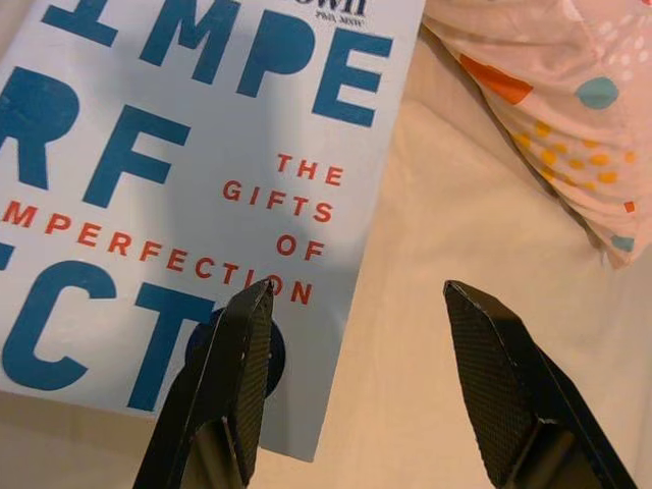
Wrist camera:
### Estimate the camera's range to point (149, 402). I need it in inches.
approximately 5.6 in

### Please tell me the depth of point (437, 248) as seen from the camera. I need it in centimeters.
approximately 28.5 cm

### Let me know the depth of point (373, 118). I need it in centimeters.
approximately 17.3 cm

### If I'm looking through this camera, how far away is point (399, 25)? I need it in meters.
approximately 0.181 m

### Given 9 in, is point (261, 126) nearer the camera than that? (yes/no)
yes

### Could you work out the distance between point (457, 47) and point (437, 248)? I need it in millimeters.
approximately 136 mm

